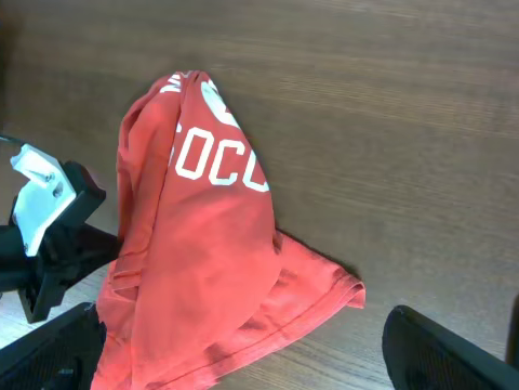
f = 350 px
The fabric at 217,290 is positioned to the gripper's left.
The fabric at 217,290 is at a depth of thirty-six centimetres.
